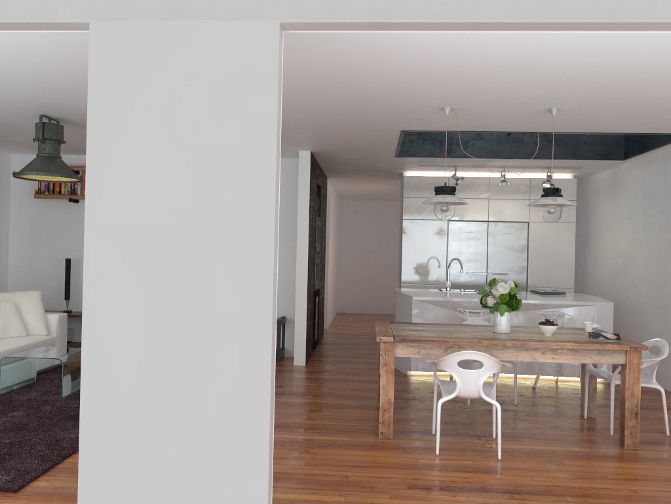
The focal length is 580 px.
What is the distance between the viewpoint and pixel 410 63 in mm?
3576

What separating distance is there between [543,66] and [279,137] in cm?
202

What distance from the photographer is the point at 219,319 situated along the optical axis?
7.74 feet

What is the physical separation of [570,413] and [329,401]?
82.2 inches

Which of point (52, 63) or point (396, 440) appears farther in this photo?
point (396, 440)

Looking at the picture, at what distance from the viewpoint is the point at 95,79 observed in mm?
2394

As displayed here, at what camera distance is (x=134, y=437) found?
238cm

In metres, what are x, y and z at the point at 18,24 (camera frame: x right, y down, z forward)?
(-1.33, -0.95, 2.44)

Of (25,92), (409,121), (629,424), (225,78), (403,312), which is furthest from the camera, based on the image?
(403,312)

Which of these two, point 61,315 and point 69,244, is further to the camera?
point 69,244

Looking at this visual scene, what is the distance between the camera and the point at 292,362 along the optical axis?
6.97m

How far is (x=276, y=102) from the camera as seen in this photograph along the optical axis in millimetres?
2348

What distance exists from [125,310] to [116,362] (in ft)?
0.71

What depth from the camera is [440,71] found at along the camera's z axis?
3.73 metres

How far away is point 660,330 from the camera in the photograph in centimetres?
616

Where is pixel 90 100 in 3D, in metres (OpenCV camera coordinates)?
(-1.01, -0.63, 2.40)

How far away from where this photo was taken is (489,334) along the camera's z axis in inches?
176

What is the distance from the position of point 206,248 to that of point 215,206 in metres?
0.18

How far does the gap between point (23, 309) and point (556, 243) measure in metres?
6.68

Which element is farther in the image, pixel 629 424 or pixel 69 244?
pixel 69 244

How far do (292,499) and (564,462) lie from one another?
1.84 meters

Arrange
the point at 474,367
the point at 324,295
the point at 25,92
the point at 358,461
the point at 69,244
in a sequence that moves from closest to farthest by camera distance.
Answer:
the point at 358,461, the point at 25,92, the point at 474,367, the point at 69,244, the point at 324,295

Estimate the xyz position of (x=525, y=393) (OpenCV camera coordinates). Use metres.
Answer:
(1.86, 1.38, 5.69)
